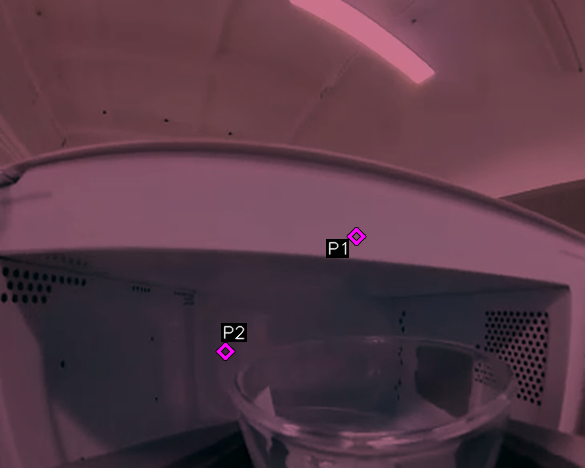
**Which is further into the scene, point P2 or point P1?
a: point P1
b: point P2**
b

